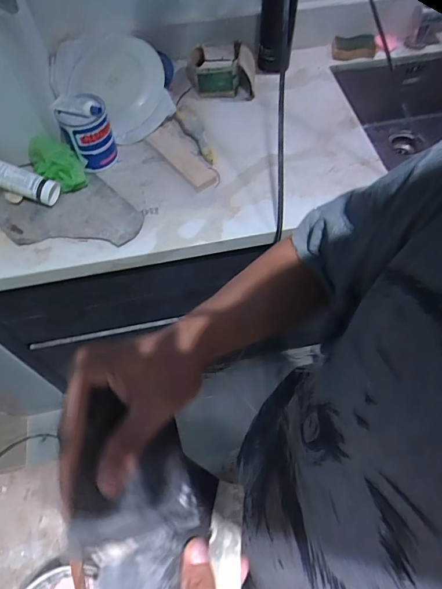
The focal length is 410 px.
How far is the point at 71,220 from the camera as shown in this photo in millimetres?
822

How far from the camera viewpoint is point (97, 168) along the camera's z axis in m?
0.873

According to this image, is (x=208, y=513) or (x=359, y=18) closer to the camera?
(x=208, y=513)

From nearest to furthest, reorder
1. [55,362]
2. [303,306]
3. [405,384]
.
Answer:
1. [405,384]
2. [303,306]
3. [55,362]

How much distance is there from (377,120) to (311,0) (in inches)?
15.99

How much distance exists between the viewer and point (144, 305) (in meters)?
1.013

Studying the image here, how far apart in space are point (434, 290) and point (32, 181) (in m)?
0.773

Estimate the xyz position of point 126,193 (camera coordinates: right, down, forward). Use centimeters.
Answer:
(-19.6, -20.9, 84.4)

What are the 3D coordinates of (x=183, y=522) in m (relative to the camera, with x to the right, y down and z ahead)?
(-0.027, 0.167, 0.296)

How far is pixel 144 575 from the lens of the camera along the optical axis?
0.889ft

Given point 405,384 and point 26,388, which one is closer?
point 405,384

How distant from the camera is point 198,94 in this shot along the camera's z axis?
0.975 meters

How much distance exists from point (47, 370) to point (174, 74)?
889mm

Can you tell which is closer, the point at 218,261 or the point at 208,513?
the point at 208,513

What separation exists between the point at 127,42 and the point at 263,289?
31.38 inches

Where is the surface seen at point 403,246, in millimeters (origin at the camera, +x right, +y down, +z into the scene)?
(123, -33, 274)

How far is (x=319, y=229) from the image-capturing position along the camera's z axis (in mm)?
400

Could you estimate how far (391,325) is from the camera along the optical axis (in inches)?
10.82

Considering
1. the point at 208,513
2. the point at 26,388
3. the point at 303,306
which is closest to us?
the point at 208,513

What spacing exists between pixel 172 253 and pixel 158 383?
0.537 m

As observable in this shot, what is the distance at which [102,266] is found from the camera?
31.11 inches

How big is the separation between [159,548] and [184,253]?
586mm

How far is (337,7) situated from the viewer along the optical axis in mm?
967
